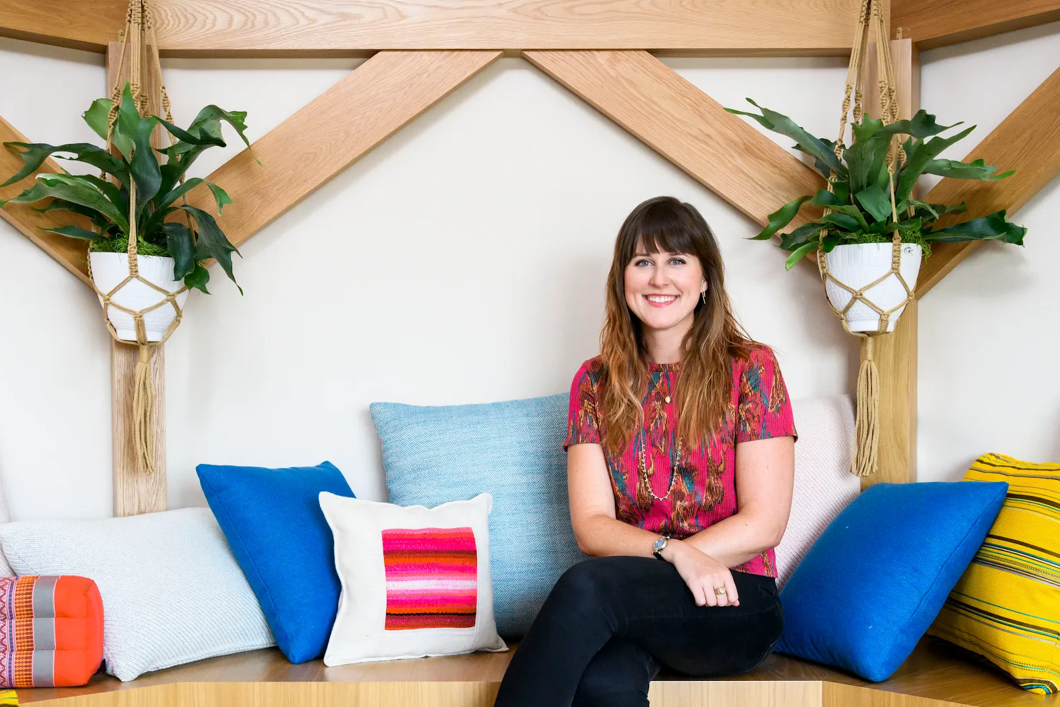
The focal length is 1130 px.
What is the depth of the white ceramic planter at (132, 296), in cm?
259.6
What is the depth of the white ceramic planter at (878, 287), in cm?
262.5
